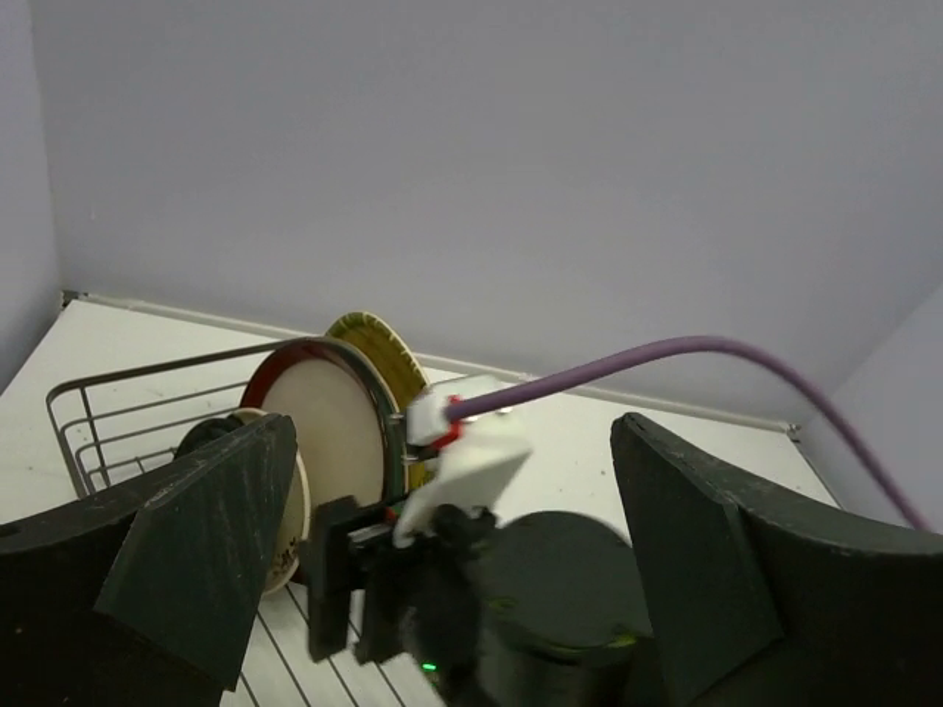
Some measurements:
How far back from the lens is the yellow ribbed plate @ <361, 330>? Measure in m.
0.478 m
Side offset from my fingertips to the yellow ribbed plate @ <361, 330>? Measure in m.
left by 0.088 m
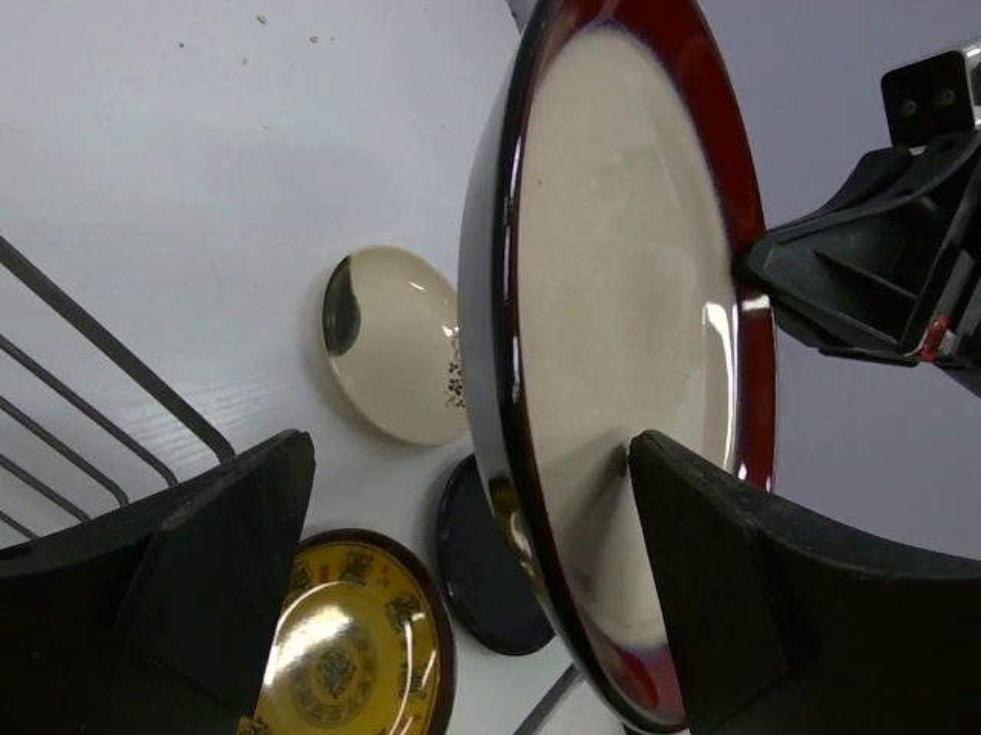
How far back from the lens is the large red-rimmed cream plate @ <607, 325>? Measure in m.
0.160 m
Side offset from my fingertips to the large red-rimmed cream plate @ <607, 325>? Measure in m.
right by 0.036 m
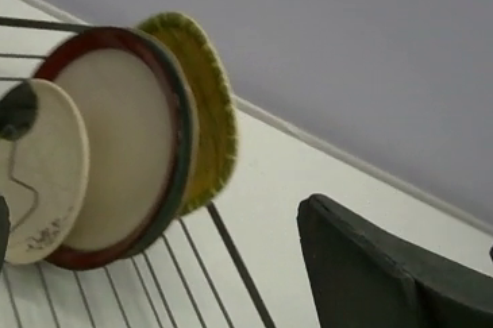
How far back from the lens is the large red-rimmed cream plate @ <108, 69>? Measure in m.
0.439 m
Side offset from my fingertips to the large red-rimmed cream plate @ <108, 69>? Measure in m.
left by 0.047 m
